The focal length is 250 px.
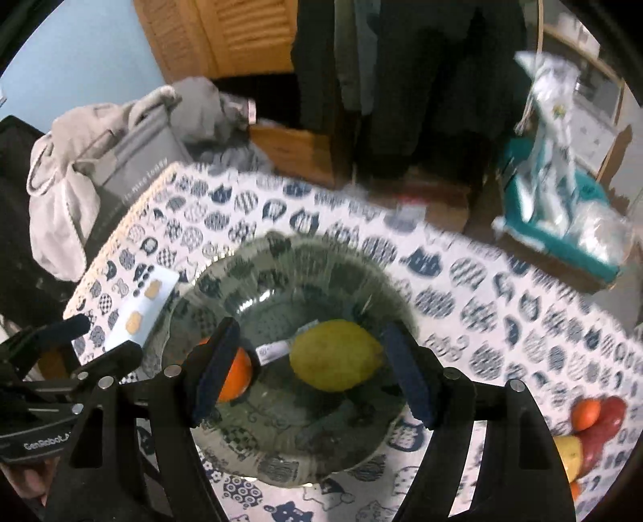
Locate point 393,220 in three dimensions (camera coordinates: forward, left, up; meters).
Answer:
(0.284, -0.099, 0.047)

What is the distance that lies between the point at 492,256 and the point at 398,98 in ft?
0.973

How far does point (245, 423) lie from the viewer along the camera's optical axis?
21.0cm

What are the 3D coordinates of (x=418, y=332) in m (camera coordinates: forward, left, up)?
(0.221, -0.107, -0.072)

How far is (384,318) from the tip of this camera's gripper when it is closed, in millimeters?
111

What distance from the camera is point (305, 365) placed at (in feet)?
0.622

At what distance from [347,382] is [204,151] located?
747mm

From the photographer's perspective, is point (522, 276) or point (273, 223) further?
point (273, 223)

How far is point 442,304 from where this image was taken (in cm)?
22.5

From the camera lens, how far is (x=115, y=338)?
0.260 metres

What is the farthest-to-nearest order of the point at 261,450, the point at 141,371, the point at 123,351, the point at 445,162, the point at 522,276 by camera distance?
the point at 445,162 > the point at 141,371 > the point at 522,276 > the point at 261,450 > the point at 123,351

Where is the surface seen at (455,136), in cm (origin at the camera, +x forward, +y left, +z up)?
(41.1, -30.4, 26.0)

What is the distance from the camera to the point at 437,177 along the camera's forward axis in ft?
2.117

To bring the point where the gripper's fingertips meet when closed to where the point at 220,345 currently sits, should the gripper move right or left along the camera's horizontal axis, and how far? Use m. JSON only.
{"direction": "left", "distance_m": 0.037}

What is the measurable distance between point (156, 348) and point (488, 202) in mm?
654

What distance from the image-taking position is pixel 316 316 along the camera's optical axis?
0.262 metres

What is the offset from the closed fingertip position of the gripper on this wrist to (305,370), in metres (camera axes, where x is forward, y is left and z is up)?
(0.060, 0.005, -0.054)

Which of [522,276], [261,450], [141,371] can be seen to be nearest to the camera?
[261,450]

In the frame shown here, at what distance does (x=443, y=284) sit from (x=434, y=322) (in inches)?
1.74

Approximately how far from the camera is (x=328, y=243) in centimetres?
28.0

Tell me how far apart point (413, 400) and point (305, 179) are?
0.844m

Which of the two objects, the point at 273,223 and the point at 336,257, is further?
the point at 273,223

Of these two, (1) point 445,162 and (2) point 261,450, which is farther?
(1) point 445,162

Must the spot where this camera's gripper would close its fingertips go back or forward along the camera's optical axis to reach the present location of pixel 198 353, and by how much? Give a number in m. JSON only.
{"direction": "back", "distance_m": 0.047}

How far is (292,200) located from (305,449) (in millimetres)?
297

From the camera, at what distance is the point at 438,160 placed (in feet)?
2.202

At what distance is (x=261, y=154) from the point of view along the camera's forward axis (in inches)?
32.26
